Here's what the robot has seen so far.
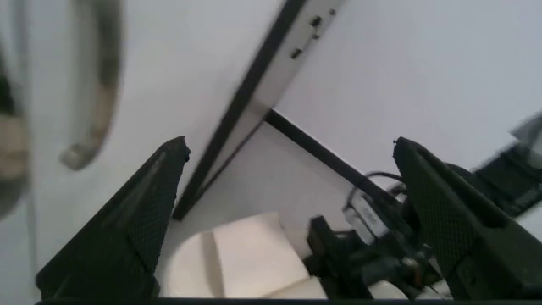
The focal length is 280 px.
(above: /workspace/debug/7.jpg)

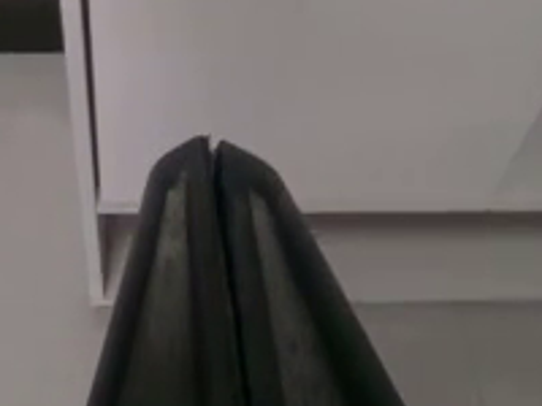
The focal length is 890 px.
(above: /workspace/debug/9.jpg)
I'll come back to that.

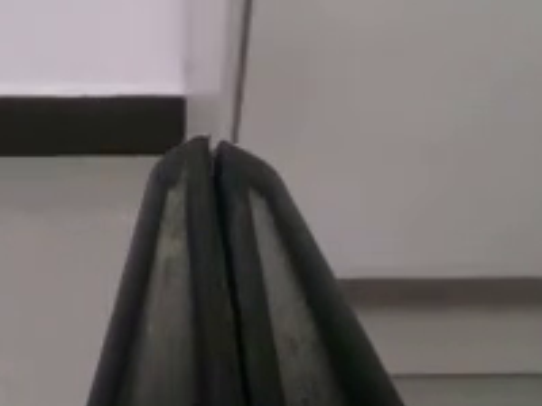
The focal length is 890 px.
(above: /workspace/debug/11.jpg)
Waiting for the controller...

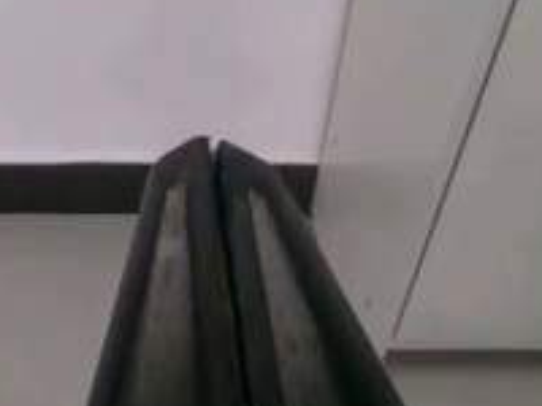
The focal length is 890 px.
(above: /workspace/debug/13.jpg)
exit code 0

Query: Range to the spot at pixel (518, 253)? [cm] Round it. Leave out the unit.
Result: 59
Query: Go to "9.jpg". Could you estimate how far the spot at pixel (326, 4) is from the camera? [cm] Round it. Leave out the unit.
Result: 39
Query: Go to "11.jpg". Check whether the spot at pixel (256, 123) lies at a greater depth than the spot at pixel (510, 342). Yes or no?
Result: No.
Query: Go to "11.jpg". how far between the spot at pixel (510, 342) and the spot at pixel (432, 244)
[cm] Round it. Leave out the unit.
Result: 18
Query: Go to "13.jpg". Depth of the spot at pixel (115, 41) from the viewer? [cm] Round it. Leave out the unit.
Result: 73
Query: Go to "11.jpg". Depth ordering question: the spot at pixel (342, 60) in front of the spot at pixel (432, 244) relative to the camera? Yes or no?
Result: Yes.
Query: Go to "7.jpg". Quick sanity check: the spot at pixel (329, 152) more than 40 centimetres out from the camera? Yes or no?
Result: Yes.
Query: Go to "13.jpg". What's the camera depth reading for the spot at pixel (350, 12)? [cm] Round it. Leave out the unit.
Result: 72
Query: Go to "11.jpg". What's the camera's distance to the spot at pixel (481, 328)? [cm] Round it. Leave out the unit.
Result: 70
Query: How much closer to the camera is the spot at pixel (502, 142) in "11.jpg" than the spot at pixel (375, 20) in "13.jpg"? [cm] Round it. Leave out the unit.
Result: 15
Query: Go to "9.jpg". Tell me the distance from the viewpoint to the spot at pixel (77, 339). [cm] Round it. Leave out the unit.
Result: 59
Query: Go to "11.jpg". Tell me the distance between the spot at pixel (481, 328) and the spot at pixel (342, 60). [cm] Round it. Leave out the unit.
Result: 32
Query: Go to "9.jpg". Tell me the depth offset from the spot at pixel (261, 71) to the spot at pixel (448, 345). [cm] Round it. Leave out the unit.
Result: 21
